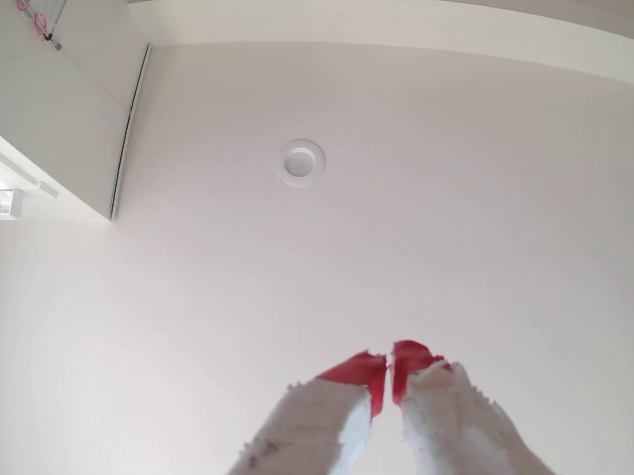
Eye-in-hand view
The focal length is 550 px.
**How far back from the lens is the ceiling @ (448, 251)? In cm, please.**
70.1

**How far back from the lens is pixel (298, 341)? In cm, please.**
68.5

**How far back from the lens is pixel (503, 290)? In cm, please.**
68.6

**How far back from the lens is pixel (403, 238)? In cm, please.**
70.8

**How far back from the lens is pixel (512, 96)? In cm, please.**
75.0

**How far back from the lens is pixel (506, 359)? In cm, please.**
66.4

